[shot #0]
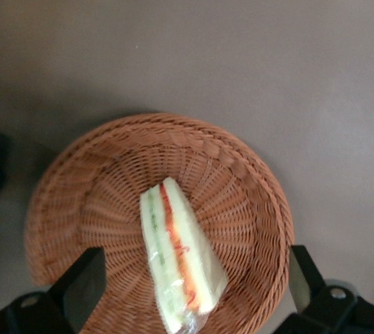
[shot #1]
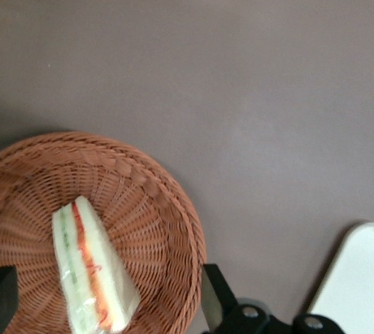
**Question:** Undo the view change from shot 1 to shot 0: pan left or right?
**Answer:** Right

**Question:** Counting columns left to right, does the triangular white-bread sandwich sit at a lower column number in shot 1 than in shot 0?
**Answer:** Yes

